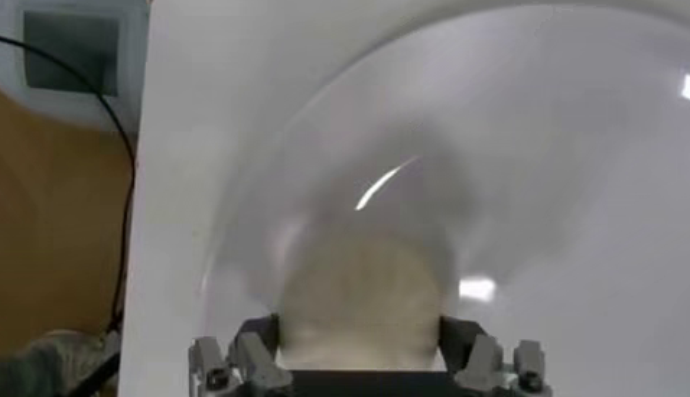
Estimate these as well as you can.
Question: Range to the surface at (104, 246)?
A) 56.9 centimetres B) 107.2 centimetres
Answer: B

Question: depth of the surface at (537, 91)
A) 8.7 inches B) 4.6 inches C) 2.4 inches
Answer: A

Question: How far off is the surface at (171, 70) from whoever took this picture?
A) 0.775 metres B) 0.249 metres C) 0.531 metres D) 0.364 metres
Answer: B

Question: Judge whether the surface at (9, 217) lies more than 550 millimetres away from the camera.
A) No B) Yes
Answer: B

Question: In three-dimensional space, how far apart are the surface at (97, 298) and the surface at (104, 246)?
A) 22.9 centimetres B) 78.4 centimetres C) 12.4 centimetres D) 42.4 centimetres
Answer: C

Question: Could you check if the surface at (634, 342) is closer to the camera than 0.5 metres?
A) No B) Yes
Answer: B

